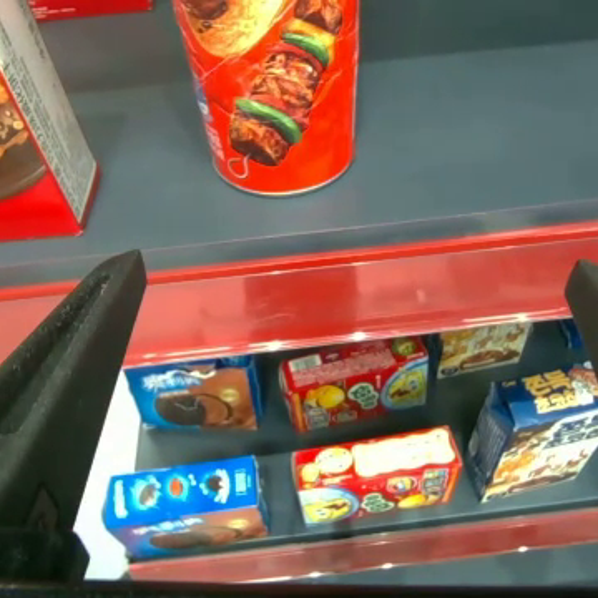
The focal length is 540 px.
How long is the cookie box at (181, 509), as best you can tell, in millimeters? 133 millimeters
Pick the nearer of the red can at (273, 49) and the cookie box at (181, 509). the red can
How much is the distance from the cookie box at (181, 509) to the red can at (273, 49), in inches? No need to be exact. 15 inches
